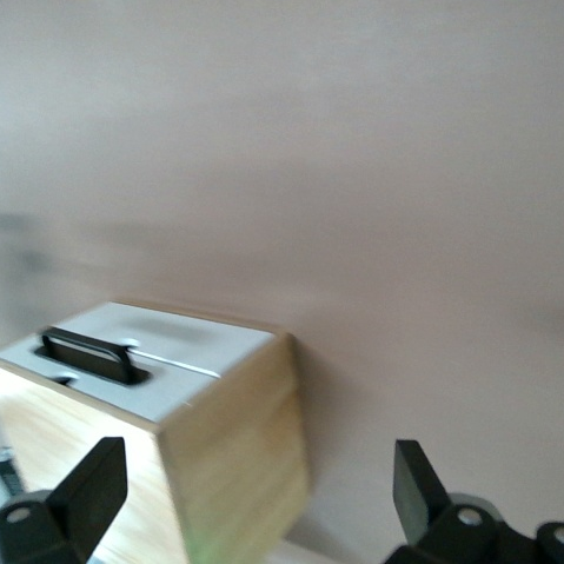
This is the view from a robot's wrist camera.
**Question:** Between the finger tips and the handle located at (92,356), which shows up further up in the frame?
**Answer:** the handle located at (92,356)

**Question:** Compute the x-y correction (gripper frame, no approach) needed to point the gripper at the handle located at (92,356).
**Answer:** 206 mm to the left / 57 mm down

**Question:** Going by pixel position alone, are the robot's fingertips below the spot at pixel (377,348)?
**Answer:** yes

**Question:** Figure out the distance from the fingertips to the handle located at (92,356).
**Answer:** 389 mm

